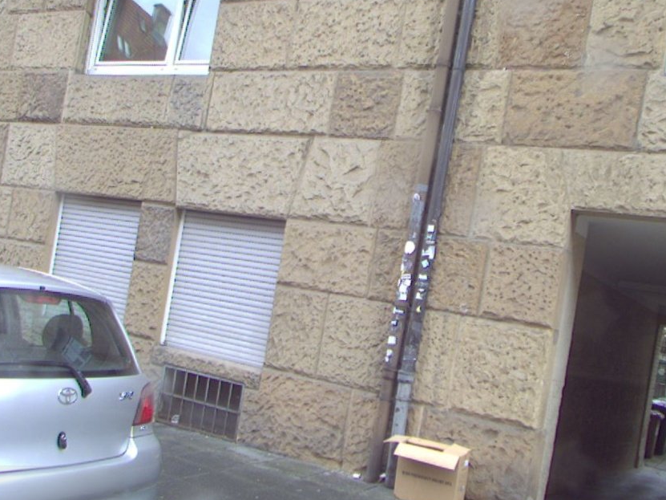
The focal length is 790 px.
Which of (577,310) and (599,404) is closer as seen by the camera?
(577,310)

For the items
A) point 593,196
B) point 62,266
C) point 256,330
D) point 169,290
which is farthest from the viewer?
point 62,266

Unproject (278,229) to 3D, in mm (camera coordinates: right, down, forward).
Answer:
(-534, -179, 7749)

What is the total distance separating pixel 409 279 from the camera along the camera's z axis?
6.72 m

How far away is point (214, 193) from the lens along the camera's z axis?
8030mm

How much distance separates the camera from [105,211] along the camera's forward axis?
9015mm

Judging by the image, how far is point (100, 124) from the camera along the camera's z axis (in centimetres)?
902

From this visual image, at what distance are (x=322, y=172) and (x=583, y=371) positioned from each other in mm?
4542

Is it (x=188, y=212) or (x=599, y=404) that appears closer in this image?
(x=188, y=212)

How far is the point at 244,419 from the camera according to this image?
7.50 metres

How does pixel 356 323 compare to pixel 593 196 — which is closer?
pixel 593 196

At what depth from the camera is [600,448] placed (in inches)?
442

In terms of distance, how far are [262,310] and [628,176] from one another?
11.6 ft

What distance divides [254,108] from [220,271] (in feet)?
5.23

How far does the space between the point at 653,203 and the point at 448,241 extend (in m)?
1.64

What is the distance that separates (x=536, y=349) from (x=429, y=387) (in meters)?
0.94

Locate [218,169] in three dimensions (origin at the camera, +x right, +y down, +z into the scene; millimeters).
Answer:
(-1160, -773, 8046)

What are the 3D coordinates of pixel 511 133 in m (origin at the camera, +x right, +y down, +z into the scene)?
(1.47, -0.91, 6.57)

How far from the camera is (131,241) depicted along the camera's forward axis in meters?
8.72

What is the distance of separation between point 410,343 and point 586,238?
1719mm

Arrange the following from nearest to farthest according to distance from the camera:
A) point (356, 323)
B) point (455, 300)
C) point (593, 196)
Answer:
point (593, 196) → point (455, 300) → point (356, 323)

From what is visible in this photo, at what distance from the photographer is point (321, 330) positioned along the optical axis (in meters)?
7.22

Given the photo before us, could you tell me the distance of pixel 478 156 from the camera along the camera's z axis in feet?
21.9
